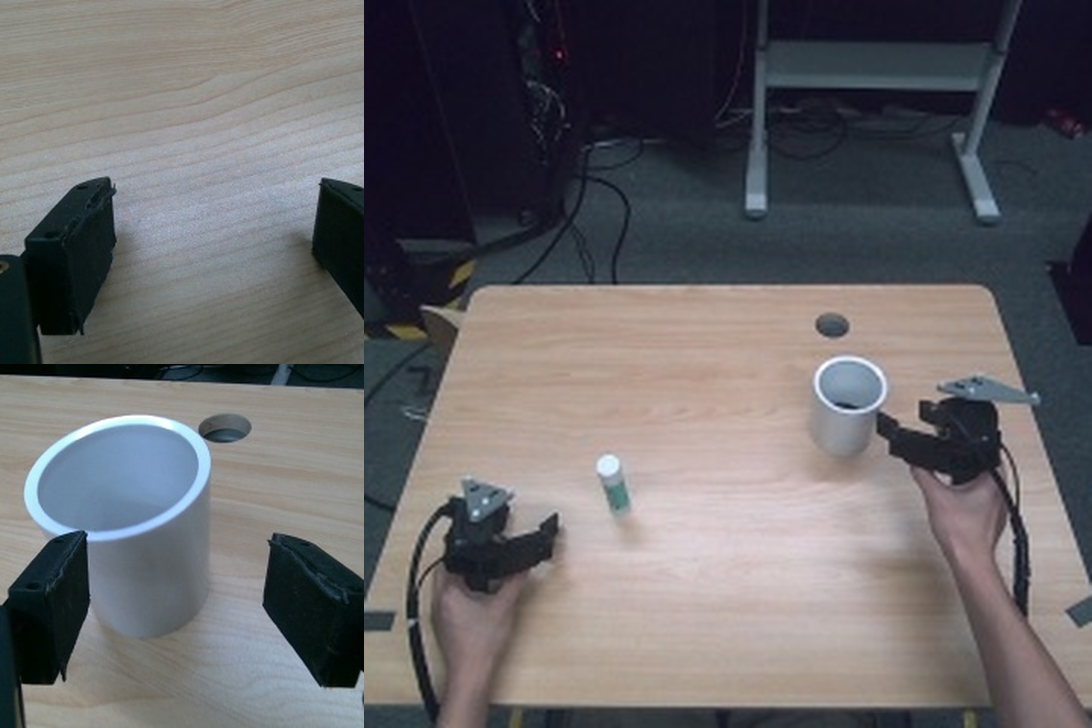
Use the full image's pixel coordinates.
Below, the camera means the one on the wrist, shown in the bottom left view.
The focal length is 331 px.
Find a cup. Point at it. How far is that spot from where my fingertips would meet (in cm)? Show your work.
Where the fingertips would meet: at (177, 565), depth ≈ 11.2 cm
Cup: at (134, 539), depth ≈ 13.0 cm
Forward = object depth − fingertip depth = 13.0 − 11.2 = 1.8 cm
Right of the fingertips ≈ -1.5 cm
Down from the fingertips ≈ -0.9 cm
Distance = √(forward² + right² + down²) = √(1.8² + (-1.5)² + (-0.9)²) = 2.5 cm
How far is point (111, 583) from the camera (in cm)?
15.4
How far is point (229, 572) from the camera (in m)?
0.216
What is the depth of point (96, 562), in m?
0.141
